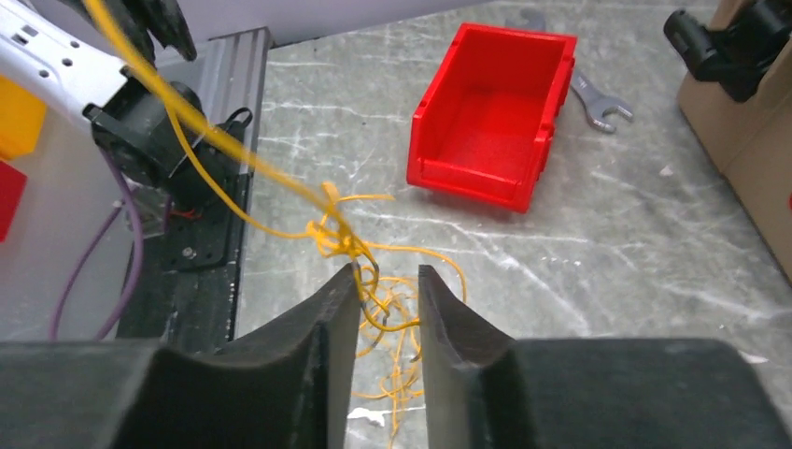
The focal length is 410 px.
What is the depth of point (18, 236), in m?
0.487
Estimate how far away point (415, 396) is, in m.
0.331
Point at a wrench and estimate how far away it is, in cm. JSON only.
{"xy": [603, 105], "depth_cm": 43.9}
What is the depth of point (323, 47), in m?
0.577
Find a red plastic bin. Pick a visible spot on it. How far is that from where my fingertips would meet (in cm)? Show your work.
Where the fingertips would meet: at (387, 273), depth ≈ 14.9 cm
Red plastic bin: at (487, 109), depth ≈ 46.7 cm
Forward = object depth - fingertip depth = 46.7 - 14.9 = 31.8 cm
Right of the fingertips ≈ 10.3 cm
Down from the fingertips ≈ -14.9 cm
Straight-line distance = √(forward² + right² + down²) = √(31.8² + 10.3² + (-14.9)²) = 36.6 cm
